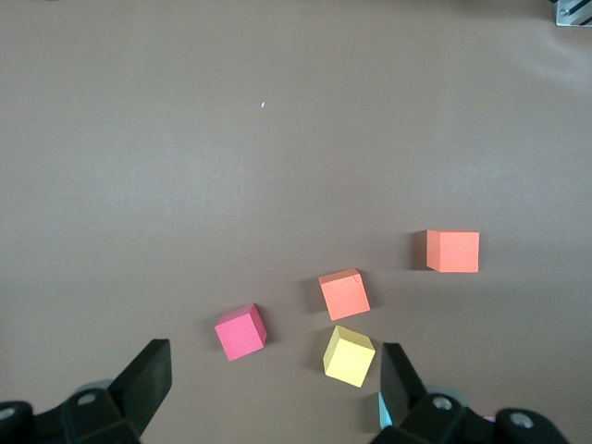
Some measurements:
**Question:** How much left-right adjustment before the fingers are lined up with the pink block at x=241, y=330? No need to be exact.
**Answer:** Roughly 8 cm to the left.

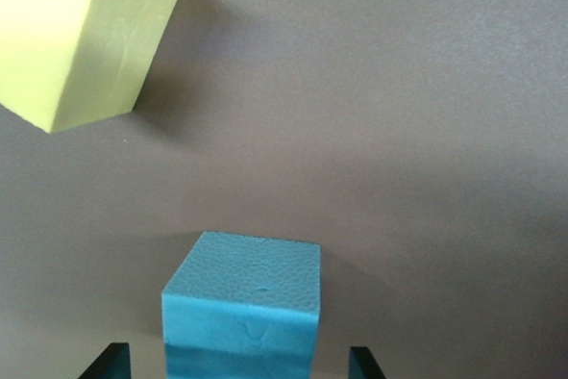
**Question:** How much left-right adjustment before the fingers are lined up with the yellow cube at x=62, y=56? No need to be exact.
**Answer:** Roughly 5 cm to the left.

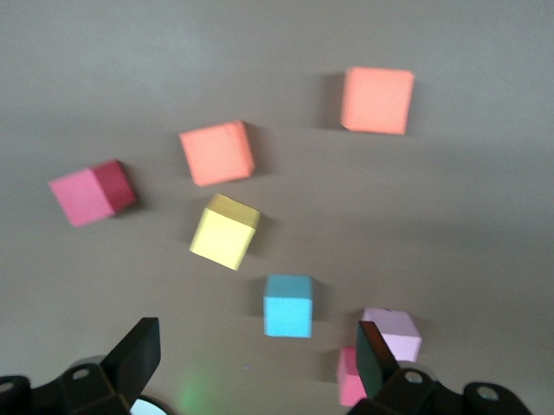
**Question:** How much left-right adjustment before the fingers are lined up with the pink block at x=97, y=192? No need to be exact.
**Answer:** Roughly 21 cm to the left.

